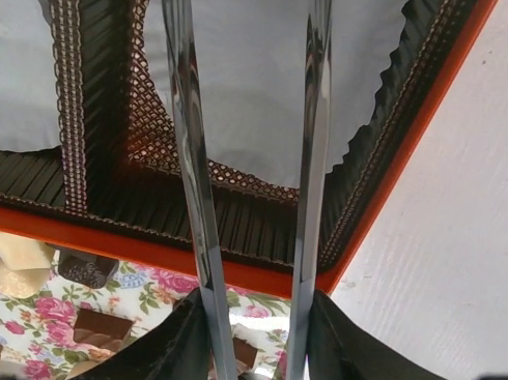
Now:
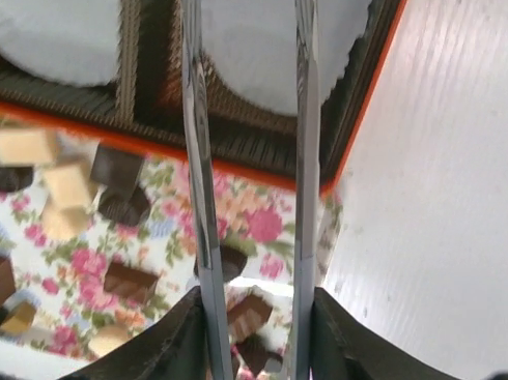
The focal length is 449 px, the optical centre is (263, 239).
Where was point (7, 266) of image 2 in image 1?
out of view
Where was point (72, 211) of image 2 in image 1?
[28, 270]
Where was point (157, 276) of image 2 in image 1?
[131, 322]
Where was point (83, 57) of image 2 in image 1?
[20, 115]
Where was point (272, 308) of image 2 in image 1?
[257, 349]
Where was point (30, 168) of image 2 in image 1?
out of view
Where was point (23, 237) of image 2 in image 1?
out of view
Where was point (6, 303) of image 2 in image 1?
out of view
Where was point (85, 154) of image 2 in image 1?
hidden
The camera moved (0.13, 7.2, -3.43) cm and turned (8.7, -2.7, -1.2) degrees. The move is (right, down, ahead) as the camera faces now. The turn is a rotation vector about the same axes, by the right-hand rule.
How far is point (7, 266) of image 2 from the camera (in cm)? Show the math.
Match in image 1: out of view, so can't triangulate
Estimated depth ≈ 34.1 cm
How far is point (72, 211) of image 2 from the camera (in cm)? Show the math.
Match in image 1: (28, 270)
Lens distortion: small
Without the rotation = (28, 270) rotated by (-8.7, 2.7, 1.2) degrees = (48, 333)
Parallax in y = 333 - 211 = 122 px
Pixels from centre = 333 - 239 = 94 px
Depth = (focal length × move down - pixels from centre × move ahead) / parallax = (449 × 7.2 - 94 × (-3.43)) / 122 = (3232.8 - (-322.42)) / 122 = 3555.22 / 122 = 29.1 cm
